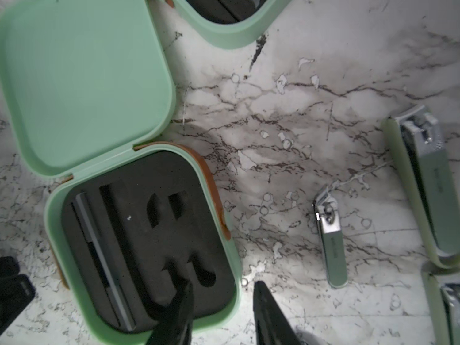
Is the large green-and-silver nail clipper at column 412, row 131 positioned to the left or right of the gripper in this frame? Answer in JSON. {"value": "right"}
Left or right of the claw is the small clipper at column 324, row 203? Answer in JSON. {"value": "right"}
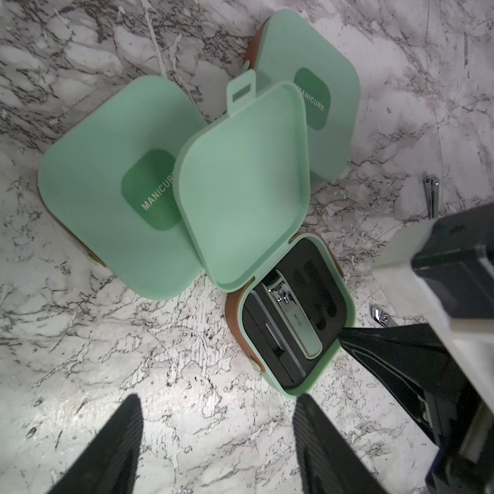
Is the lid at column 241, row 167 positioned to the left or right of the gripper in this frame? Answer in JSON. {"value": "right"}
Left or right of the claw is the label at column 148, row 194? Answer in JSON. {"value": "left"}
